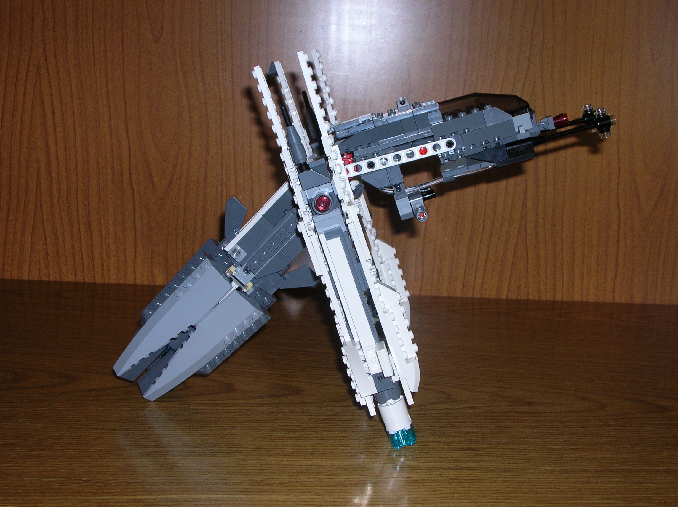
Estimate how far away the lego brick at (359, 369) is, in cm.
60.2
